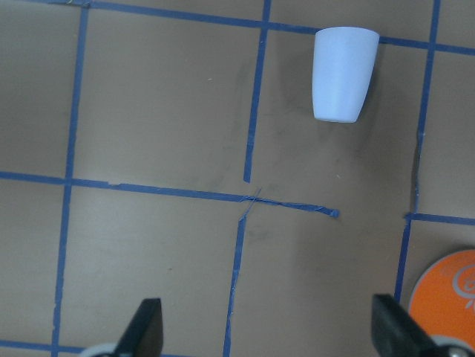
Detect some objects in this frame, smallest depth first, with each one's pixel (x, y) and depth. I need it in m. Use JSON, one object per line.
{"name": "light blue cup", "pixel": [344, 57], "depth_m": 0.416}
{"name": "orange round plate", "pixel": [442, 302], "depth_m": 0.457}

